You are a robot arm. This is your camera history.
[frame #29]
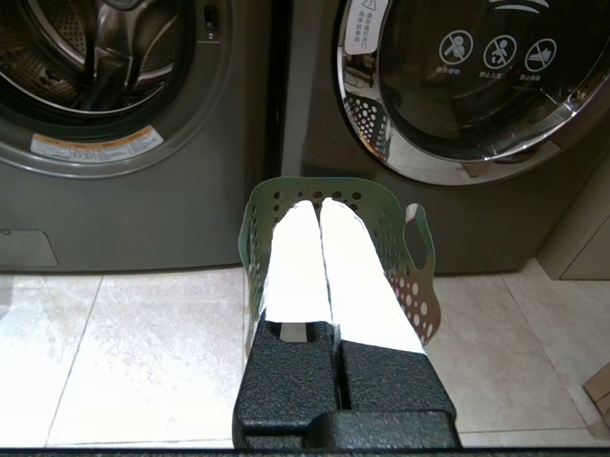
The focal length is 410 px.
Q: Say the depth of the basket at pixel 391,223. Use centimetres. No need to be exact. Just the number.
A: 79
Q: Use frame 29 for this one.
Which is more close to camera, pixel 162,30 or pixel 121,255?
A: pixel 121,255
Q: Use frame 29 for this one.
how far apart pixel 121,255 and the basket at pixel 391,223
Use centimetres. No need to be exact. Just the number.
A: 60
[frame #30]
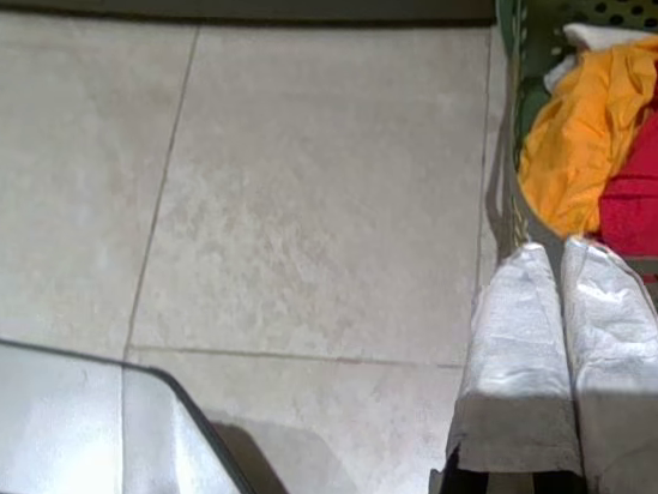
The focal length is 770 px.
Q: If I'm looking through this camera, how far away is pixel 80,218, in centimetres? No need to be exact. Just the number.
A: 87
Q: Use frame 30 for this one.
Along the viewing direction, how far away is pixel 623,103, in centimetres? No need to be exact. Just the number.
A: 68
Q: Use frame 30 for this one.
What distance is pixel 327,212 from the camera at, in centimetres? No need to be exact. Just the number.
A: 84
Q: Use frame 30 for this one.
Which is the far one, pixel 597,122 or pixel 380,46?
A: pixel 380,46
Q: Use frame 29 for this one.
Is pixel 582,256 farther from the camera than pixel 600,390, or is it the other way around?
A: pixel 582,256
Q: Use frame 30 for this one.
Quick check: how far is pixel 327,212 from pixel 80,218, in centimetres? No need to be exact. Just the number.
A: 25
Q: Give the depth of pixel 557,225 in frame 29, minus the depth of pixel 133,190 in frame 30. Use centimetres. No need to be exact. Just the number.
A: 16
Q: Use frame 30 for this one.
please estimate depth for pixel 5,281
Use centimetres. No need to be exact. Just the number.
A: 85
